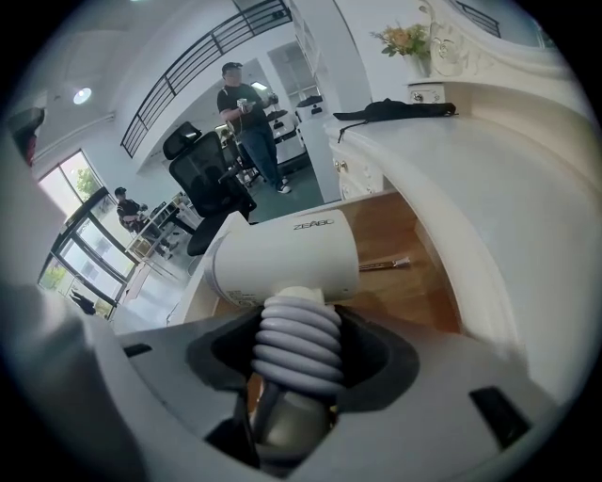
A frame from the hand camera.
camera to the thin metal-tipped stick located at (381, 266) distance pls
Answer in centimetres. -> 17.1cm.
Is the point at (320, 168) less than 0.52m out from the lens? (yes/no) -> No.
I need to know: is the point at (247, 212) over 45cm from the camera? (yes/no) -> Yes.
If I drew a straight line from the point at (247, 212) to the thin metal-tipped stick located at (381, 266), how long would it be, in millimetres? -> 940mm.
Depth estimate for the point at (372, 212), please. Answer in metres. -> 0.167m.
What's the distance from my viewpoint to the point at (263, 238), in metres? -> 0.098m.
